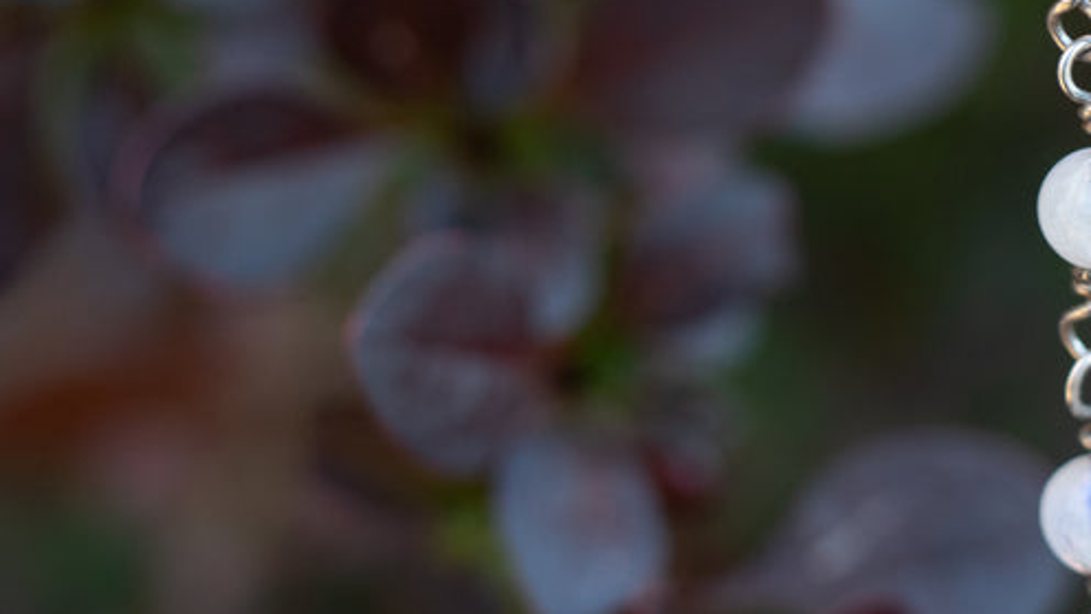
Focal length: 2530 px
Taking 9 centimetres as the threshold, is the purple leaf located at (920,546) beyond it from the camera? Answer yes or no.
Yes.
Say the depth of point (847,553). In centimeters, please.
Roughly 16.4 centimetres.
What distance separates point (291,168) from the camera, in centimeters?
Roughly 16.9 centimetres.
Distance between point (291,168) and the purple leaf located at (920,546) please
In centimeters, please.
Roughly 4.8 centimetres.
